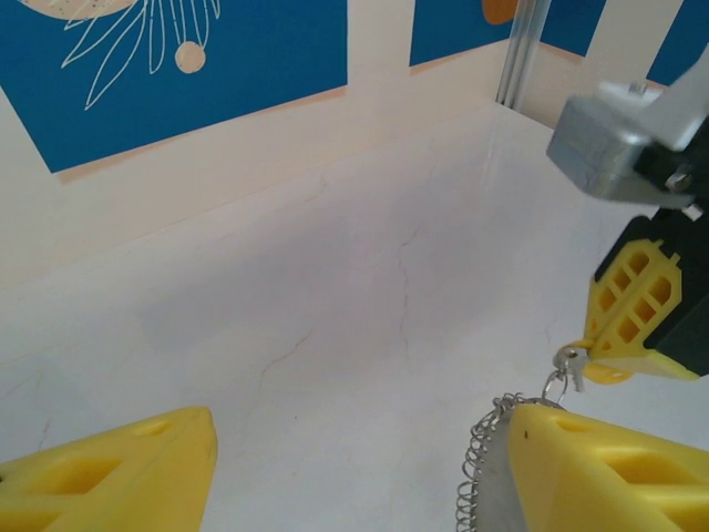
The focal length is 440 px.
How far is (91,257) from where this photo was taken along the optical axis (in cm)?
57.9

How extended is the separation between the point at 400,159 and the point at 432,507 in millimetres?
548

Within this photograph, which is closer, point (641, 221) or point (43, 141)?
point (641, 221)

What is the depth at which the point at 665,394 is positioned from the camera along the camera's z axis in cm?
44.5

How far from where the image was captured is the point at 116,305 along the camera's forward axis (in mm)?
523

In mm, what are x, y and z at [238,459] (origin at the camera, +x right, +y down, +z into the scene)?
(-107, 178, 397)

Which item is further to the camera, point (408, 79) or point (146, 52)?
point (408, 79)

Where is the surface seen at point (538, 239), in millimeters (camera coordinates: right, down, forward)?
(259, -36, 612)

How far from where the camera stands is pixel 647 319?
186 millimetres

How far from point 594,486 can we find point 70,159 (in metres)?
0.588

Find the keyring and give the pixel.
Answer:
(479,466)

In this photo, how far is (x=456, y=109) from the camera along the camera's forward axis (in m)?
0.862

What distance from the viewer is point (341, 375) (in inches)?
18.11

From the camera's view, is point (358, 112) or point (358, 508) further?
point (358, 112)

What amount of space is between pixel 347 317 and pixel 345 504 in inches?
7.97

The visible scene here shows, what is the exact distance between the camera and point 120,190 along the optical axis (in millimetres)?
553

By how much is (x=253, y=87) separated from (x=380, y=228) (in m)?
0.258

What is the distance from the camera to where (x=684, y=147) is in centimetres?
12.6
